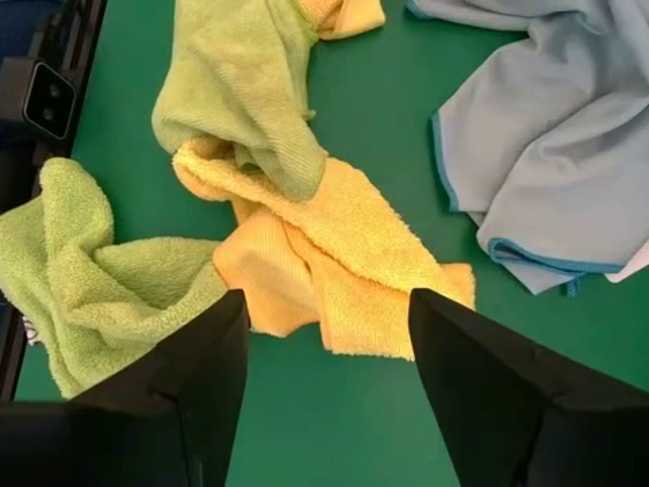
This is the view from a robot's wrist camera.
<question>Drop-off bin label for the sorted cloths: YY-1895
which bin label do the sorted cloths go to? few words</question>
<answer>Bin YY-1895</answer>
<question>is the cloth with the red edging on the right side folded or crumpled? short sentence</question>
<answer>The cloth on the right is crumpled, but its edging is blue, not red.</answer>
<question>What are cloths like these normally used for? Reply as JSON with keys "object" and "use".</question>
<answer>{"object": "cloth", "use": "wiping and cleaning surfaces"}</answer>
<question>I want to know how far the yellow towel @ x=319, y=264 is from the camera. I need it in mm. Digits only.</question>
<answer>273</answer>
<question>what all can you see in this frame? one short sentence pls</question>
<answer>Several crumpled cloths on a green surface, two black gripper fingers, and a dark device at the left edge.</answer>
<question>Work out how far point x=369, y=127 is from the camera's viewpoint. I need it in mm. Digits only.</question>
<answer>330</answer>
